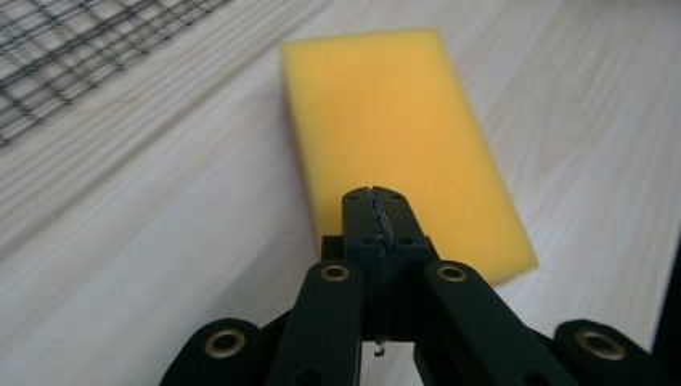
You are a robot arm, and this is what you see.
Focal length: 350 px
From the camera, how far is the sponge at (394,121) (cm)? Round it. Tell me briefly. Depth: 12 cm.
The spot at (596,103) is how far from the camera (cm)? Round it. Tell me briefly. Close to 19 cm.
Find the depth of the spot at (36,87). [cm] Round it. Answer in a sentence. It's roughly 15 cm from the lens.
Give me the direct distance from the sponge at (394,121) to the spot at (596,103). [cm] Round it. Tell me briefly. roughly 15 cm
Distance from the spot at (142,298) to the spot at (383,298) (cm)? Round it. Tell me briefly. 9 cm
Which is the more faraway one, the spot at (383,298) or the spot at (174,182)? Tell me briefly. Farther: the spot at (174,182)
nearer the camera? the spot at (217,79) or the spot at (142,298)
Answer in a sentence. The spot at (142,298) is nearer.
